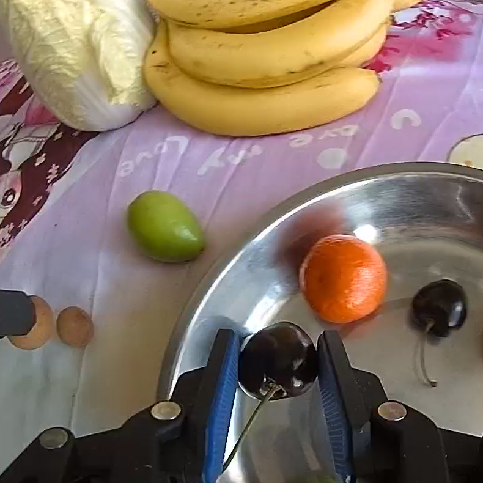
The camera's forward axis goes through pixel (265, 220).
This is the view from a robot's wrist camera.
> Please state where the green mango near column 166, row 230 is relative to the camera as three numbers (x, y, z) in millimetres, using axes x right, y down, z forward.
(-60, -6, 204)
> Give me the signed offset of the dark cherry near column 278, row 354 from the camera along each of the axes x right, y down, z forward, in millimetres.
(2, 36, 114)
